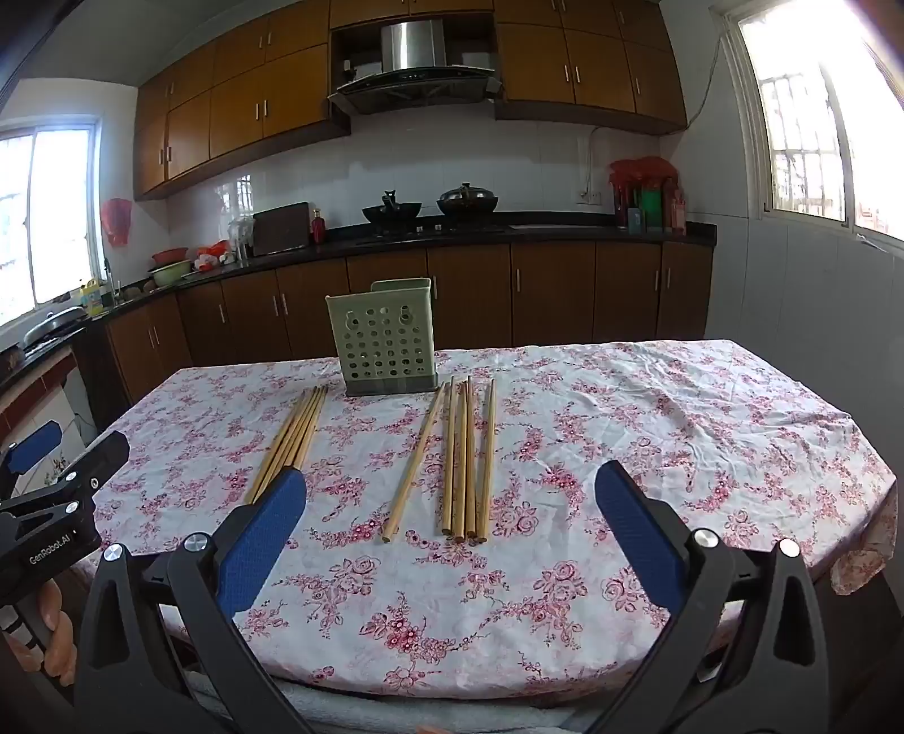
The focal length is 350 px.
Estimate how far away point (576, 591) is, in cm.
19.1
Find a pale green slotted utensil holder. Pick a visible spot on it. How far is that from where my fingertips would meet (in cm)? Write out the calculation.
Where the fingertips would meet: pixel (454, 463), depth ≈ 12.9 cm
Pale green slotted utensil holder: pixel (384, 327), depth ≈ 43.0 cm
Ahead = object depth - fingertip depth = 43.0 - 12.9 = 30.1 cm
Right of the fingertips ≈ -8.5 cm
Down from the fingertips ≈ -8.6 cm
Distance = √(ahead² + right² + down²) = √(30.1² + (-8.5)² + (-8.6)²) = 32.4 cm
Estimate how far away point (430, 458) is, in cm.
34.1
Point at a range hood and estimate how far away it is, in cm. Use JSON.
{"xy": [416, 77], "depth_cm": 124.5}
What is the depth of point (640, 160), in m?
1.651
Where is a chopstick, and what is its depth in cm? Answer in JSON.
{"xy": [390, 528], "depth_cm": 25.1}
